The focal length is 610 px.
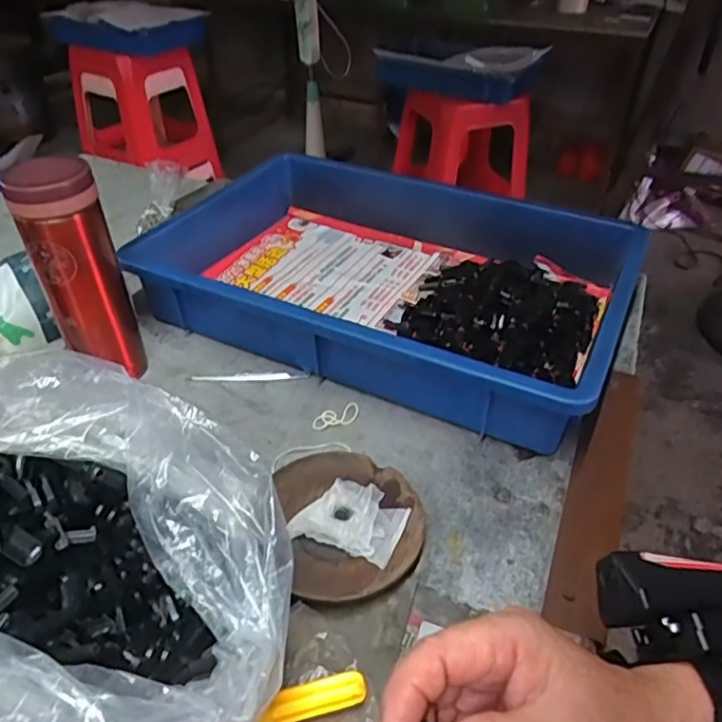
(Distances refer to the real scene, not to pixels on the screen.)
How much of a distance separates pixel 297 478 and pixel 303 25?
83.12 inches

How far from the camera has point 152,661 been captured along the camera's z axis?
287 mm

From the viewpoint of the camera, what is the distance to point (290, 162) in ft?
2.42

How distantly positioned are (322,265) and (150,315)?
192 millimetres

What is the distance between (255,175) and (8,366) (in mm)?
462

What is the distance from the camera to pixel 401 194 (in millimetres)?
699

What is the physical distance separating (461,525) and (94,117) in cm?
223.6

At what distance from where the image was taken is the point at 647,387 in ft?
4.93

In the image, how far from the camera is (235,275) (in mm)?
661

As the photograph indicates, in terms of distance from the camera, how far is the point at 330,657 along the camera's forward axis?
0.34 meters

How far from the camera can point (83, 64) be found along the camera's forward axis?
79.37 inches

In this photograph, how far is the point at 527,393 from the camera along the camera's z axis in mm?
416

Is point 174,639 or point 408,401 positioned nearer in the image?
point 174,639

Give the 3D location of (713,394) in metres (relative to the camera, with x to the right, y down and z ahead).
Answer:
(0.855, 0.082, 1.469)

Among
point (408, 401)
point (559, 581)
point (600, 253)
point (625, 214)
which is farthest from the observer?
point (625, 214)

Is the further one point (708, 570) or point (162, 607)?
point (162, 607)

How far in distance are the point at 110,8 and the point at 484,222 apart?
179.2 cm

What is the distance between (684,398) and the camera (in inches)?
58.26

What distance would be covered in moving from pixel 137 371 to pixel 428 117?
1661 mm

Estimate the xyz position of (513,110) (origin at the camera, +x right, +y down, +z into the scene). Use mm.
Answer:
(456, -748, 1812)

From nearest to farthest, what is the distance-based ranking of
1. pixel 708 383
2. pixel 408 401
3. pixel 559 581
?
pixel 559 581
pixel 408 401
pixel 708 383

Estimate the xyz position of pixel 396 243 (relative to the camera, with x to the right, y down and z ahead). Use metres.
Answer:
(0.042, -0.137, 0.709)

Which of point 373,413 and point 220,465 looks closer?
point 220,465
